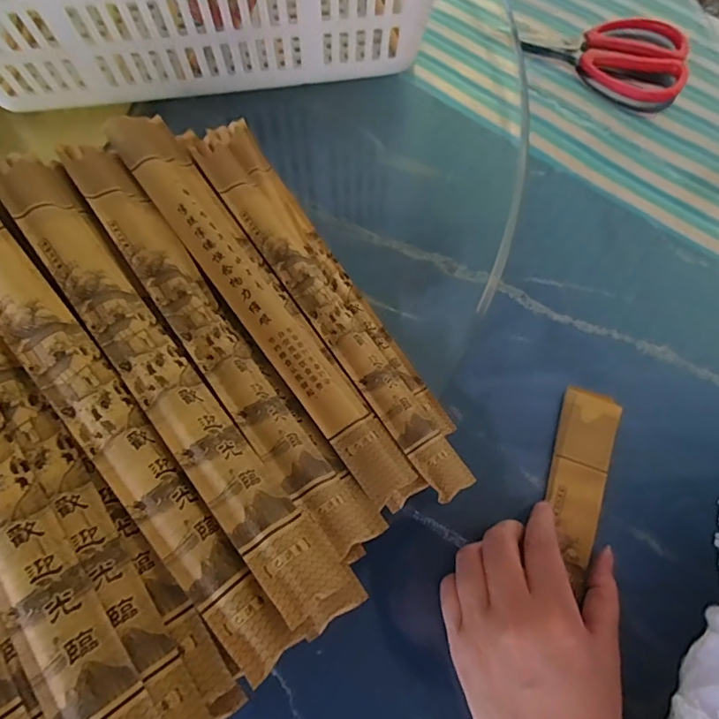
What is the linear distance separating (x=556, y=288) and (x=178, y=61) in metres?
0.32

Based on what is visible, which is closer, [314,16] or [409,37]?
[314,16]

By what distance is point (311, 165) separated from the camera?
48.4 cm

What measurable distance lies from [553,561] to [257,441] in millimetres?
171

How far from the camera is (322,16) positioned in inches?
13.70

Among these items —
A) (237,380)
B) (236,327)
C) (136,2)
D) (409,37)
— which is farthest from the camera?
(409,37)

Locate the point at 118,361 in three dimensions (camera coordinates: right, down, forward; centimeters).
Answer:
(-10.1, 0.1, 21.9)

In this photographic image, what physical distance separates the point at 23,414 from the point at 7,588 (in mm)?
64

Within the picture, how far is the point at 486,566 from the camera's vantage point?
0.29m

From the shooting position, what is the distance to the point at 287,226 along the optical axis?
324mm

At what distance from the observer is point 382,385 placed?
28.2 centimetres

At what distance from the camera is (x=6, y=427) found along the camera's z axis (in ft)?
0.66

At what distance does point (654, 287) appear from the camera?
0.39 meters

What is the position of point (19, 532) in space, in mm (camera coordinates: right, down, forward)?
(-119, 60, 182)

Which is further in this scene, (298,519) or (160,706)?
(298,519)

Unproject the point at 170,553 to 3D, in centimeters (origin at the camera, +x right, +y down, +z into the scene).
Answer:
(-6.9, 7.1, 19.0)

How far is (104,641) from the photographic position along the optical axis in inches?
6.80

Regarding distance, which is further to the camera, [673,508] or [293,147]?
[293,147]

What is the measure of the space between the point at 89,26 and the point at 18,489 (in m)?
0.30

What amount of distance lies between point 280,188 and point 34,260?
0.537 ft

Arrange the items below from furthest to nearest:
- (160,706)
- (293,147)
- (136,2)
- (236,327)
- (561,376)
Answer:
1. (561,376)
2. (293,147)
3. (136,2)
4. (236,327)
5. (160,706)

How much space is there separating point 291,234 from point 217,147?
3.08 inches

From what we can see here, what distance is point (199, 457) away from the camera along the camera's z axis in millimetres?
204
